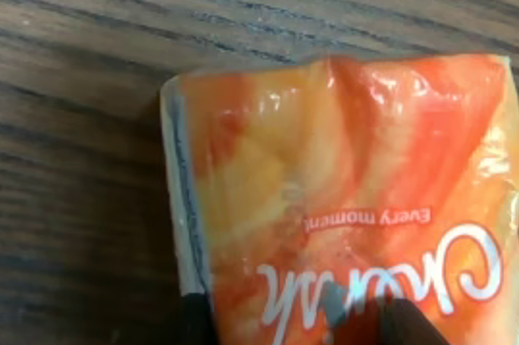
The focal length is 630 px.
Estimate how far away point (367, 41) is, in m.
0.11
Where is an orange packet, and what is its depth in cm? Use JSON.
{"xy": [342, 159], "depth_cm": 8.9}
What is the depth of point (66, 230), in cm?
10.2
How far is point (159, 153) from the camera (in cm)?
10.5
